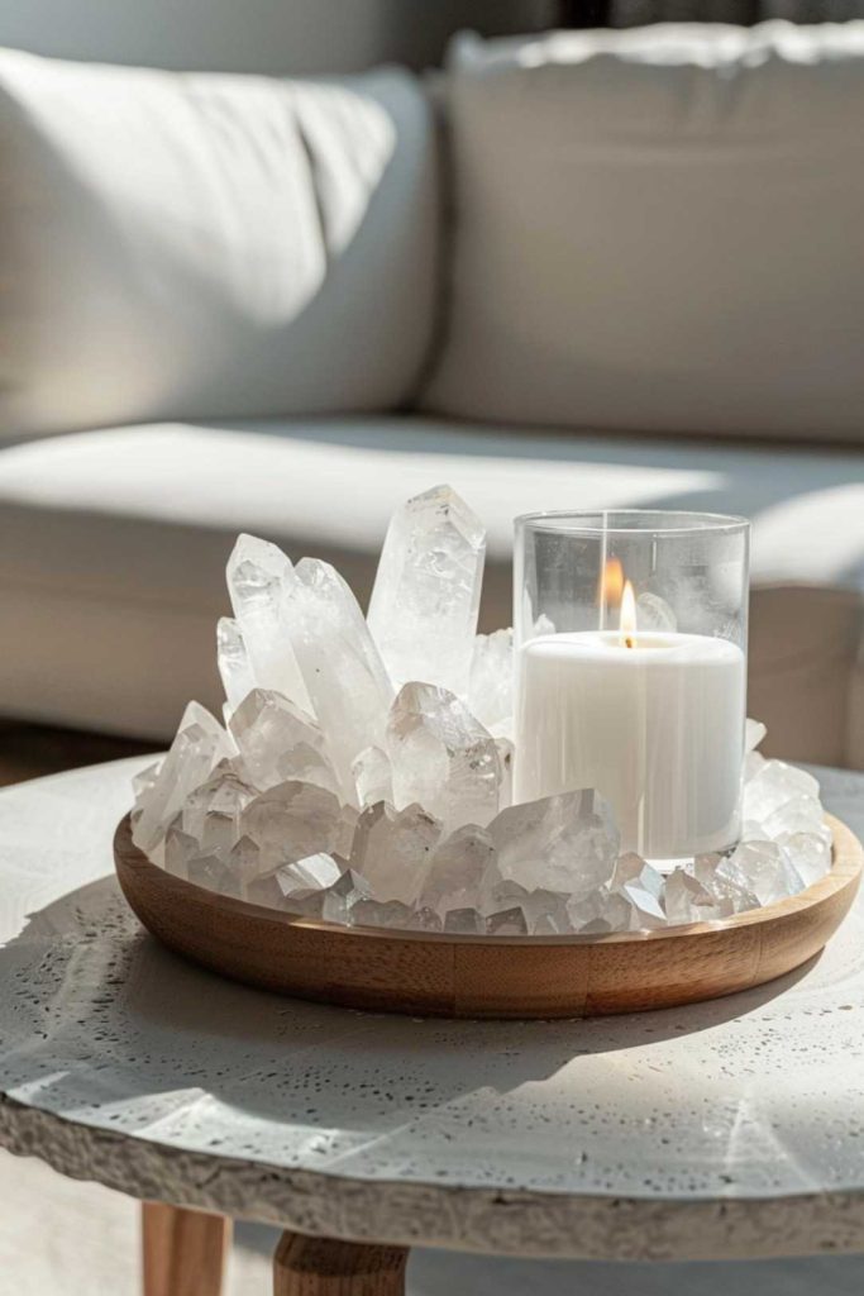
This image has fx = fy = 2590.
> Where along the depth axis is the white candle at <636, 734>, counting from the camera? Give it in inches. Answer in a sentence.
I'd say 36.4 in.
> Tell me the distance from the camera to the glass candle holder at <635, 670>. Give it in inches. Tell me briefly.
About 36.3 in.
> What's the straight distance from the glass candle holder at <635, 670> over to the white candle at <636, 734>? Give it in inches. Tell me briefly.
Straight line: 0.9 in.
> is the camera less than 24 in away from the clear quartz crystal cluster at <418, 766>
nope
